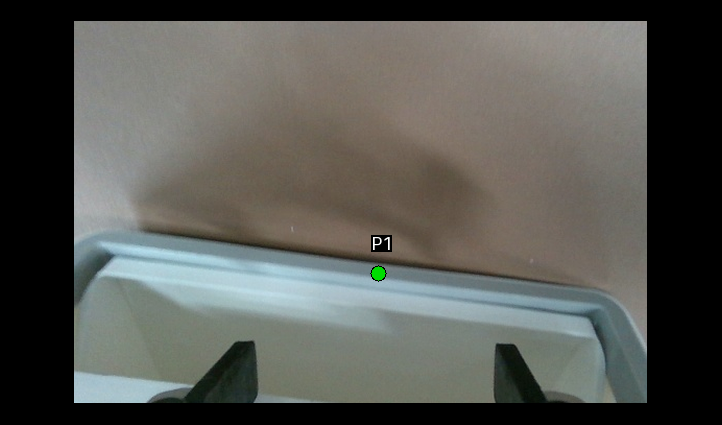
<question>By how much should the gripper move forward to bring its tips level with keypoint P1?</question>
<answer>1.8 inches.</answer>
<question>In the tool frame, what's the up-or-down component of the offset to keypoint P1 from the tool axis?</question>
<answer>Up by 1.1 inches.</answer>
